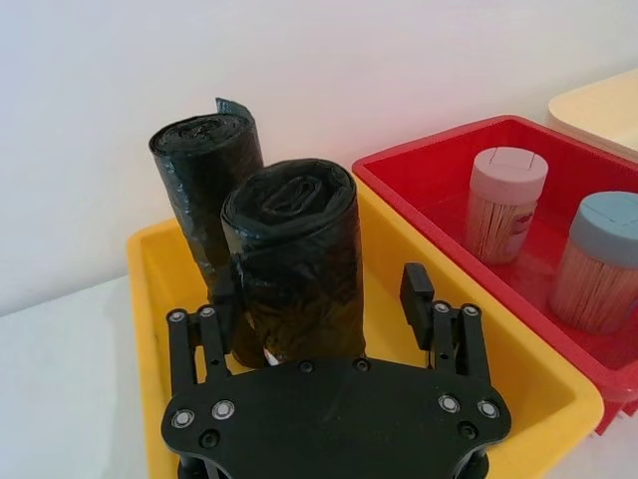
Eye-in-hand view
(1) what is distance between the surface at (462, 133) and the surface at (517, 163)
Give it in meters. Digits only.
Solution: 0.093
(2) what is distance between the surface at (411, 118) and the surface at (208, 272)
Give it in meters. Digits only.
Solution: 0.285
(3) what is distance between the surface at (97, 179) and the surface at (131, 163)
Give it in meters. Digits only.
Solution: 0.028
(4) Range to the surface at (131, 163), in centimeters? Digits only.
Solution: 30.0
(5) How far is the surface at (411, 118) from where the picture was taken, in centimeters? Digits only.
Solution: 39.6
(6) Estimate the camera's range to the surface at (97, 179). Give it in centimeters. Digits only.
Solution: 29.7
